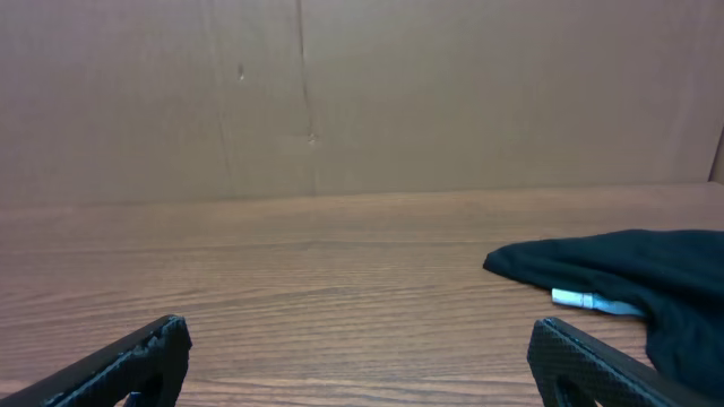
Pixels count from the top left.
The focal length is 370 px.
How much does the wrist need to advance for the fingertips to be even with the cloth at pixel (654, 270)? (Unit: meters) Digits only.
0.210

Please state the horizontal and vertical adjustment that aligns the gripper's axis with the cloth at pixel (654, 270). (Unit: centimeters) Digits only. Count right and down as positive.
[27.3, 12.7]

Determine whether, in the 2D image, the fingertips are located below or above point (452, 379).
above

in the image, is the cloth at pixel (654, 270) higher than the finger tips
yes

